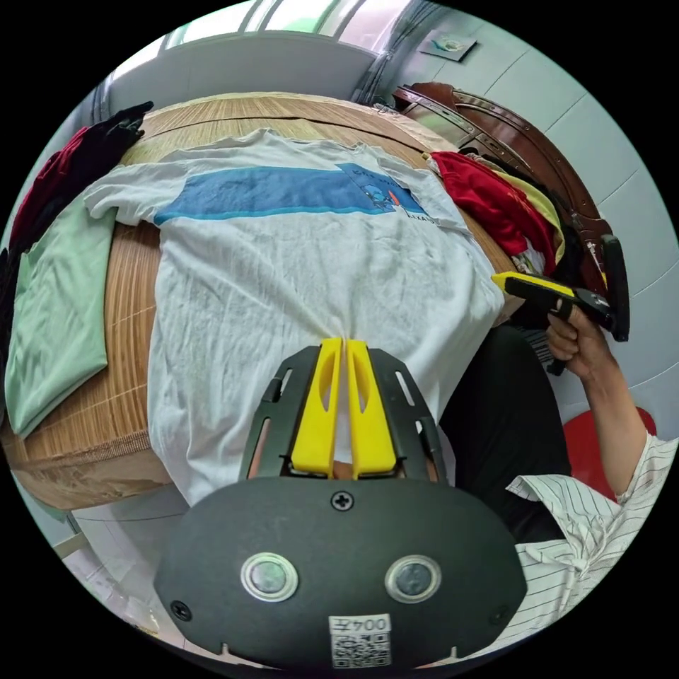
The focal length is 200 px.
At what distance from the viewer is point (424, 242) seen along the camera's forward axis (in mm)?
306

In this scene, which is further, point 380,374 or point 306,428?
point 380,374

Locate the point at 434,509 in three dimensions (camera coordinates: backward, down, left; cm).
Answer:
(-4.2, 4.7, -2.7)

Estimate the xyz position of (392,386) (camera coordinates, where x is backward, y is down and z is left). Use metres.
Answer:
(-0.090, 0.019, -0.024)

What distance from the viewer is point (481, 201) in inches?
17.82

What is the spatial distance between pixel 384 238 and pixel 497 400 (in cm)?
32.4

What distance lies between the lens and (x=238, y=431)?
142mm

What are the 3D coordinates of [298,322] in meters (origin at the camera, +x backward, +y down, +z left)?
(-0.192, -0.022, 0.042)

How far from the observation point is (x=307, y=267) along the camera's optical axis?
0.21 metres

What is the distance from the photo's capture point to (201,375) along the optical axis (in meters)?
0.14

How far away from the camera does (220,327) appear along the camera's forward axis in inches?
6.44

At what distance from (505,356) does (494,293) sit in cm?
14.3

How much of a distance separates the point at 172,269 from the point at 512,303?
30.55 inches

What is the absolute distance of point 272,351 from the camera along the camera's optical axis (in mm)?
175

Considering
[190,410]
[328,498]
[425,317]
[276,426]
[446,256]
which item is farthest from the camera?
[446,256]

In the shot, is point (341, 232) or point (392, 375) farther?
point (341, 232)

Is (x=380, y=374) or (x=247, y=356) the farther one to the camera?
(x=247, y=356)

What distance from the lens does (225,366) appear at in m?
0.16

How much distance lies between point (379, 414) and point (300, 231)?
0.24 m

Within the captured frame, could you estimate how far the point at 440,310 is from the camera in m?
0.26

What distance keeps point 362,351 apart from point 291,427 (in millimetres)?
59

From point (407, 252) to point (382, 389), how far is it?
26.6 centimetres

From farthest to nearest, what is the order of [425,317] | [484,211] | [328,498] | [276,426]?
[484,211] > [425,317] > [276,426] > [328,498]
